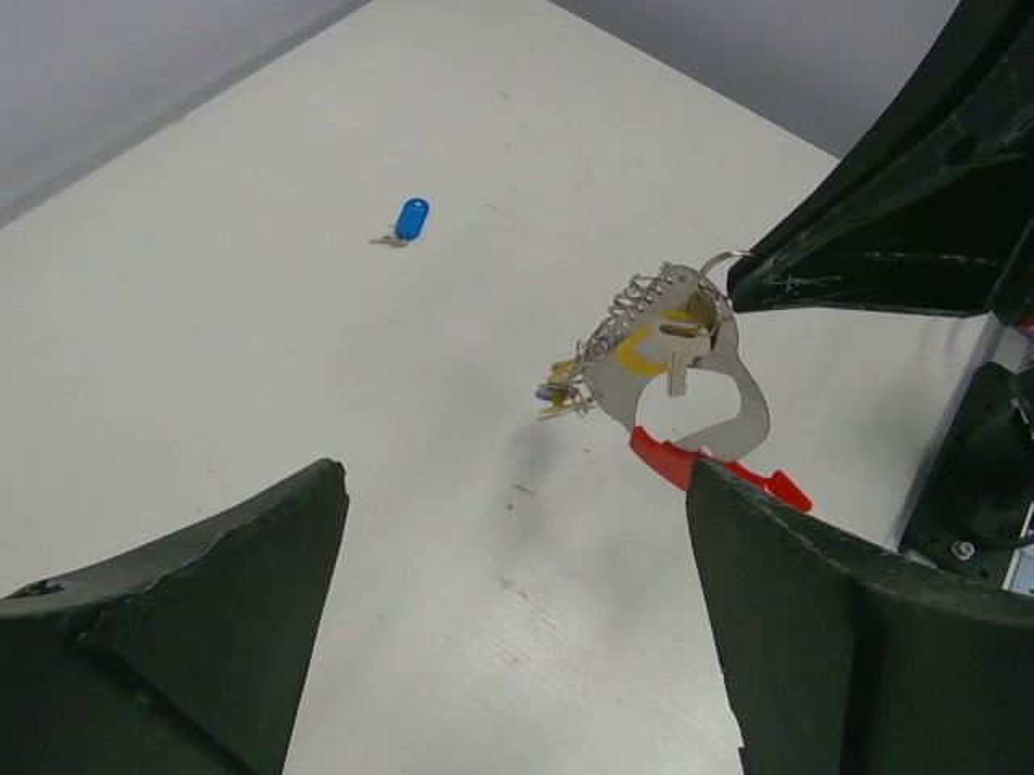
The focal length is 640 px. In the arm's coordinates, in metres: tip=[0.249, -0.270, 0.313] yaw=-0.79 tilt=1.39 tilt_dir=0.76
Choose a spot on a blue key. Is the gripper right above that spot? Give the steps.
Blue key: at (414, 217)
Going straight down, the gripper lands at: (478, 646)
Offset right in the picture ≈ -0.071 m
Offset up in the picture ≈ 0.343 m
Picture right, in the arm's axes = (cos(yaw), sin(yaw)) = (cos(-0.79), sin(-0.79)) = (0.704, -0.710)
Picture up, in the arm's axes = (-sin(yaw), cos(yaw)) = (0.710, 0.704)
Move = offset right × picture right + offset up × picture up = -0.071 × (0.704, -0.710) + 0.343 × (0.710, 0.704) = (0.194, 0.292) m
Target = tip + move = (0.249, -0.270) + (0.194, 0.292) = (0.443, 0.022) m
Distance to move = √(0.194² + 0.292²) = 0.351 m
Lined up (within 0.02 m)? 0.351 ≥ 0.02, so no
